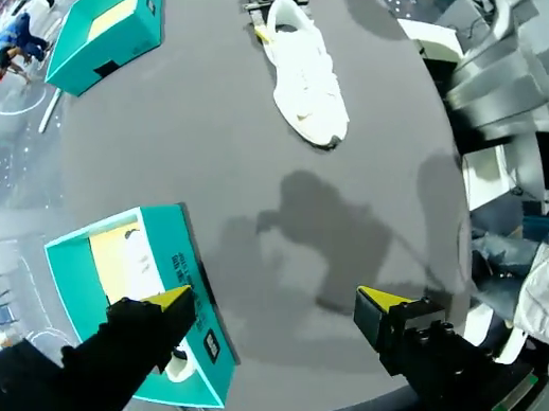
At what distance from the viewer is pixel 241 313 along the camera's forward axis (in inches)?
15.96

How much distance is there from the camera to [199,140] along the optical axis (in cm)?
39.5

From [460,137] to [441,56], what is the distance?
36.6 centimetres

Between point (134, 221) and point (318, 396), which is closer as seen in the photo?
point (134, 221)

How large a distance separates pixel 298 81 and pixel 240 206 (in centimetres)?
23.7

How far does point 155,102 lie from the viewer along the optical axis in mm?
393

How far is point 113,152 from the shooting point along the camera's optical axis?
398mm

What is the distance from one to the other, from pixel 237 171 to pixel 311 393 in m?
0.558

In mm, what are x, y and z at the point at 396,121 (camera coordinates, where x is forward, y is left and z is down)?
(389, -249, -175)

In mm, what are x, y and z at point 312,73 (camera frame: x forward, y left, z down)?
(308, -57, -210)

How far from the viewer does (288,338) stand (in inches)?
15.99

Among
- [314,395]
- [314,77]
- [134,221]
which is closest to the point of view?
[314,77]

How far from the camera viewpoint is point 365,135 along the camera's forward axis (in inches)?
15.40

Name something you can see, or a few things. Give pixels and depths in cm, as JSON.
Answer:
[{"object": "shoe", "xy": [308, 74], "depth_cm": 30.9}]

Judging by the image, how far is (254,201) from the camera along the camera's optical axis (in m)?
0.398

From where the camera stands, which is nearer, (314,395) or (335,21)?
(335,21)

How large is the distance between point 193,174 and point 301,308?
1.081ft

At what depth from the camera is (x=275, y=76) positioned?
1.279 feet
